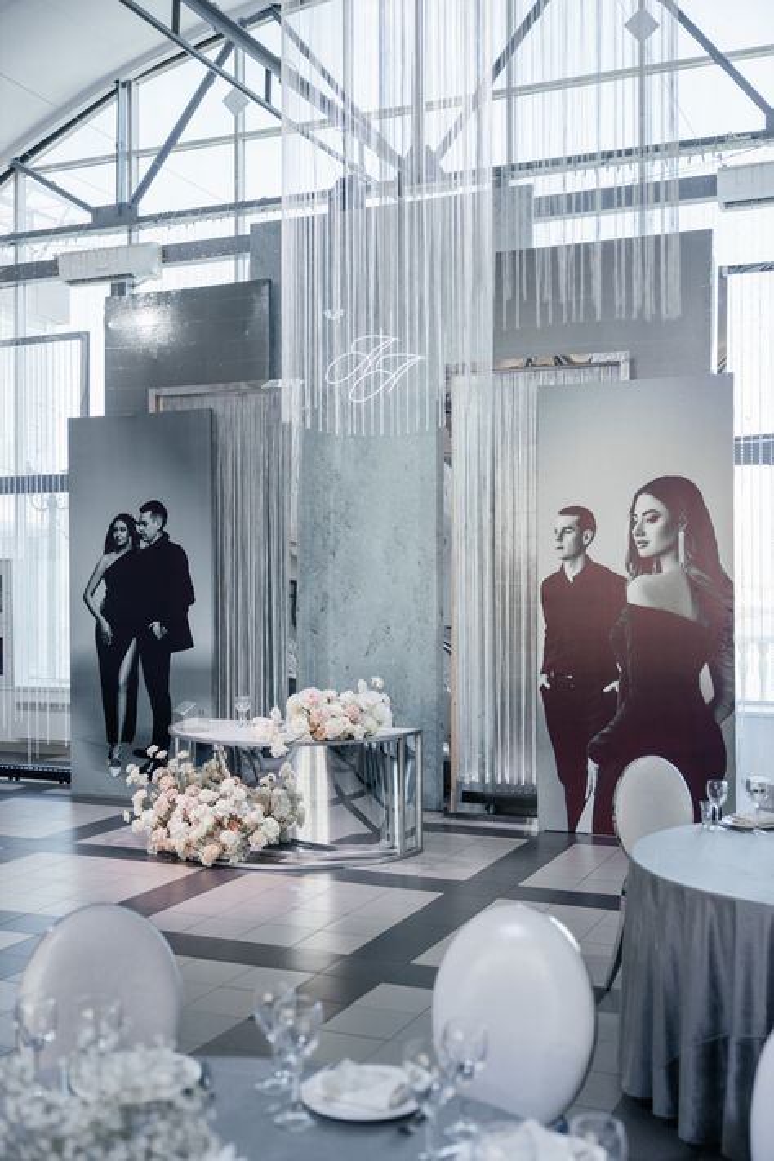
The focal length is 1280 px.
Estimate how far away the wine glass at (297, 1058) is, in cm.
218.0
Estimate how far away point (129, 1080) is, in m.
1.880
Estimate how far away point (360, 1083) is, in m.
2.217
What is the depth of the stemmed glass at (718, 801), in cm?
449.6
